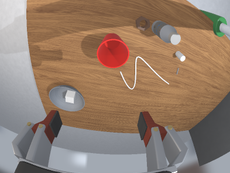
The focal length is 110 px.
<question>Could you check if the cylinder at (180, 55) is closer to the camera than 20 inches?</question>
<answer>yes</answer>
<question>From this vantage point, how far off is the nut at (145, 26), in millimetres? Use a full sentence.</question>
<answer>The range from the camera to the nut at (145, 26) is 289 millimetres.</answer>
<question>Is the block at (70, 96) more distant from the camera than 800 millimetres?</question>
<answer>no</answer>
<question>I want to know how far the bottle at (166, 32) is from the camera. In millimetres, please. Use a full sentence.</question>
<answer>The distance from the camera to the bottle at (166, 32) is 231 millimetres.</answer>
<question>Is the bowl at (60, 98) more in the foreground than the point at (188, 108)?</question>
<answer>yes</answer>
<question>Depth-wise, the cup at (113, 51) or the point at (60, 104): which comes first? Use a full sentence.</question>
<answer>Between the cup at (113, 51) and the point at (60, 104), the lens is nearest to the cup at (113, 51).</answer>
